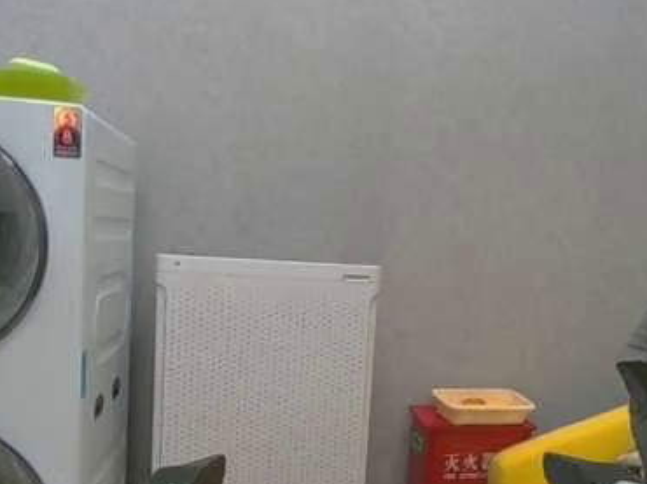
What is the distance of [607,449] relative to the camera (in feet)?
5.94

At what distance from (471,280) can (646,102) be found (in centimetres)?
78.9

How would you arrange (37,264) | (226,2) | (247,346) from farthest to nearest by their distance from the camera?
1. (226,2)
2. (247,346)
3. (37,264)

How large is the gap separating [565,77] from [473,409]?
1.04 meters

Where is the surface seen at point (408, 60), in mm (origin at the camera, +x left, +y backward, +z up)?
(-247, -2043, 522)

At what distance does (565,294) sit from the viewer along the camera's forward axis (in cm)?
214.5

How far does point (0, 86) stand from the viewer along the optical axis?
4.166 feet

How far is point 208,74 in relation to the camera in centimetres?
196.5

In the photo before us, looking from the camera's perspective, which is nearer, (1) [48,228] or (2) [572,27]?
(1) [48,228]

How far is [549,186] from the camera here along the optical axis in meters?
2.12

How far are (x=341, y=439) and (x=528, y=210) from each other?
3.119ft

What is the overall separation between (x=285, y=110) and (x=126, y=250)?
0.63 m

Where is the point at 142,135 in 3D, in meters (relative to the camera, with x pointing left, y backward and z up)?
(0.493, -1.938, 0.287)

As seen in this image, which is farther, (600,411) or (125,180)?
(600,411)

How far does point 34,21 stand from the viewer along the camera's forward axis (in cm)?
187.1

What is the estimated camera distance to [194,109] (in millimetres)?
1961

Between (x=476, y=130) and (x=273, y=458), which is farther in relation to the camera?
(x=476, y=130)

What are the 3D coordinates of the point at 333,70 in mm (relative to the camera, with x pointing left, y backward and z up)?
(-29, -2014, 482)

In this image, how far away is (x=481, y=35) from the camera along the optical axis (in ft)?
6.80

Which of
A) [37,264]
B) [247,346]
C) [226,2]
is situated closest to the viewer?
[37,264]

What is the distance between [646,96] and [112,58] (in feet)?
5.21

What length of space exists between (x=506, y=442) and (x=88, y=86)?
1508 mm

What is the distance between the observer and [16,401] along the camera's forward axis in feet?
4.04
